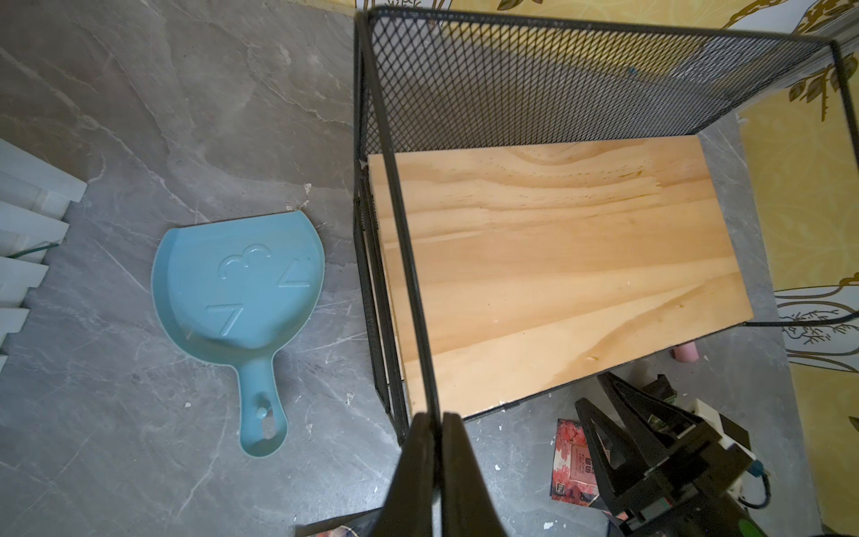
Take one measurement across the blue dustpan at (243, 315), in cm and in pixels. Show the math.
Physical size ≈ 20.4 cm
Endpoints: (230, 220), (263, 456)
Size in the image = √((263 − 230)² + (456 − 220)²) = 238 px
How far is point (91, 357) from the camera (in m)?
0.256
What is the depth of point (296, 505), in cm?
27.8
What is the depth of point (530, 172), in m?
0.207
